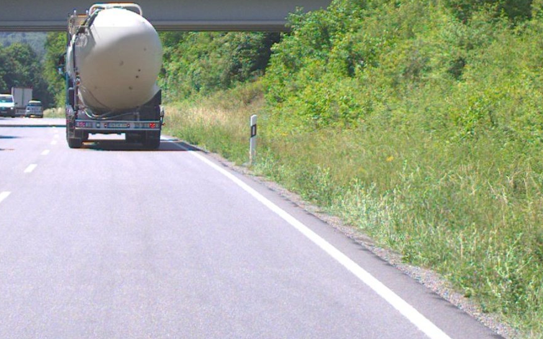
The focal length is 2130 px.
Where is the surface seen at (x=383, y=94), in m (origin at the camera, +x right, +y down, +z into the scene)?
(3.28, -2.19, 62.62)

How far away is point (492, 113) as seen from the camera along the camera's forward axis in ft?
141

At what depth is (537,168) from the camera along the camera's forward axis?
32.9m

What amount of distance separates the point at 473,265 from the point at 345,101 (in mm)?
53034

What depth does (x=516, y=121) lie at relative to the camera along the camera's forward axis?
4101 centimetres

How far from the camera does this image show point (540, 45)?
4691cm

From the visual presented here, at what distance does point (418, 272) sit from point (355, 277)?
3.74 ft

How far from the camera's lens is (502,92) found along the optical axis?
43512 mm

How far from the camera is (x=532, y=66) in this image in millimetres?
45361

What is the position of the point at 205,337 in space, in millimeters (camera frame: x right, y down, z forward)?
(-409, 1039, 13268)

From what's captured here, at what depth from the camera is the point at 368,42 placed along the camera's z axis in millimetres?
73665

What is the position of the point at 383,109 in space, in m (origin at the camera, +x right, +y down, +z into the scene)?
(3.26, -1.76, 62.34)

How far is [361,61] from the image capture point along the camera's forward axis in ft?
243

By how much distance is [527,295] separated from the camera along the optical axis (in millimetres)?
14876

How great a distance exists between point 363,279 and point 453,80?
37331 millimetres
